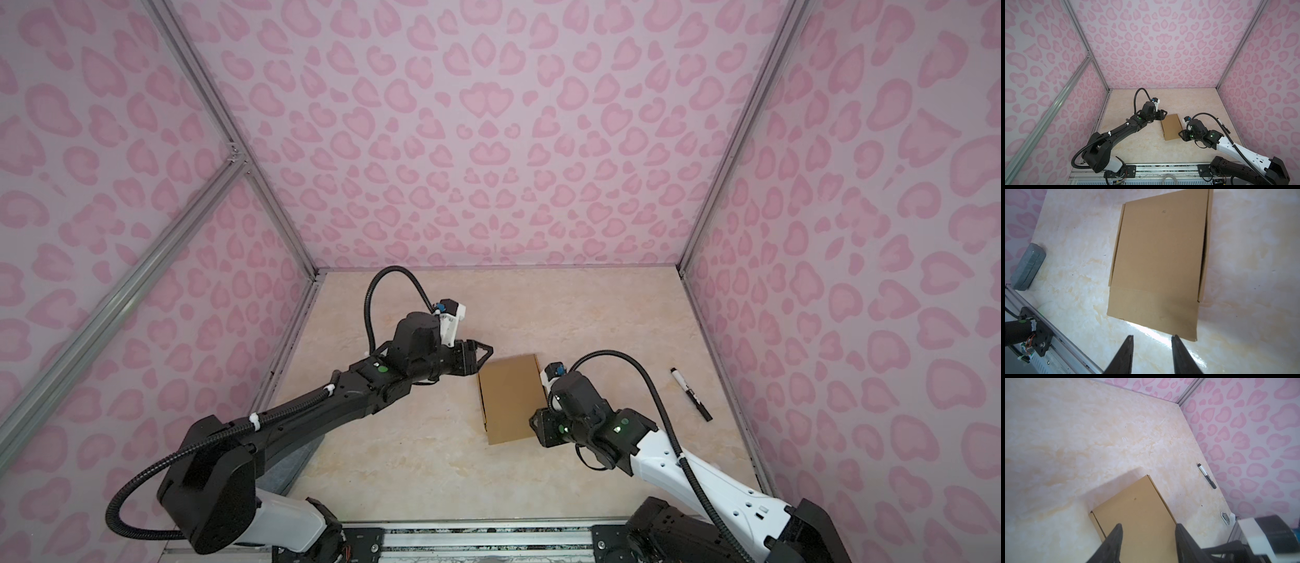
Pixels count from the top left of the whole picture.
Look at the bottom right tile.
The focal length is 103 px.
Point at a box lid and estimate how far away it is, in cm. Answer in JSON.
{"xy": [1132, 506], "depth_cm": 22.1}
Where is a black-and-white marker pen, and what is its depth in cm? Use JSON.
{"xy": [1206, 475], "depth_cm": 51.5}
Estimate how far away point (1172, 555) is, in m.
0.231
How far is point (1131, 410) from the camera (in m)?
0.400
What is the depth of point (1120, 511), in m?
0.204
